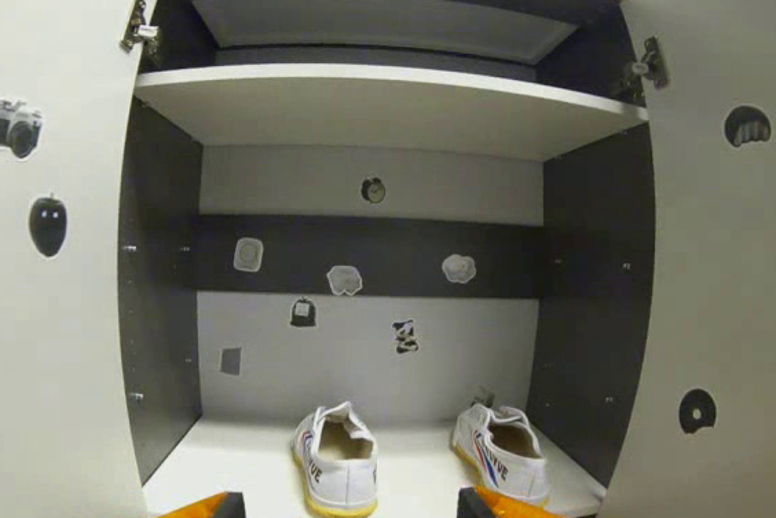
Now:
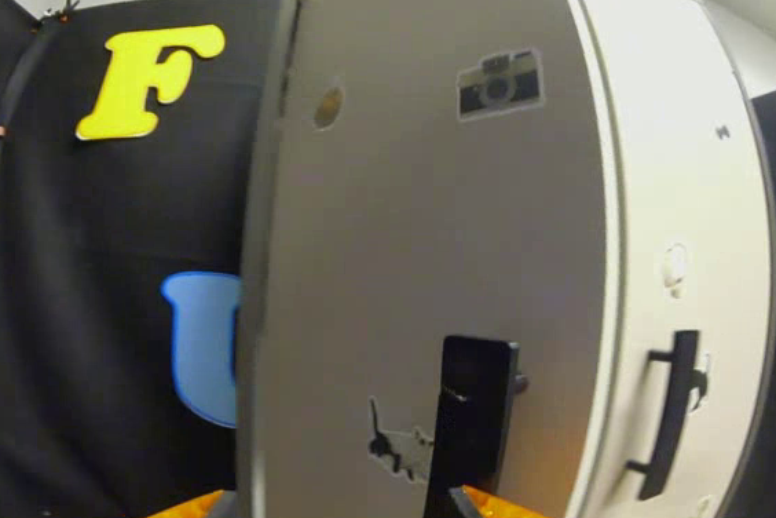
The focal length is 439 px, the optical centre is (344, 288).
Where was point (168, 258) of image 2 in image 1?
hidden
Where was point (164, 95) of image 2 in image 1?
hidden
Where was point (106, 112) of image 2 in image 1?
hidden
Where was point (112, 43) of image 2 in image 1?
hidden
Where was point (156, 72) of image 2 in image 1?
hidden
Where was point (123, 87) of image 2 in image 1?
hidden
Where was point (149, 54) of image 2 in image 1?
hidden
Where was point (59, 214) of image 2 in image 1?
out of view
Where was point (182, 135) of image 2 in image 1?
hidden
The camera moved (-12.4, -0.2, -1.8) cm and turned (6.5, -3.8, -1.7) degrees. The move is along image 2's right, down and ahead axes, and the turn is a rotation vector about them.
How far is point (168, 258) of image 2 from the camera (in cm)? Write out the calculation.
Match in image 1: hidden, so can't triangulate
Depth by eye ≈ 78.3 cm
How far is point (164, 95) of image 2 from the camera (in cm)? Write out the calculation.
Match in image 1: hidden, so can't triangulate
Depth by eye ≈ 79.3 cm
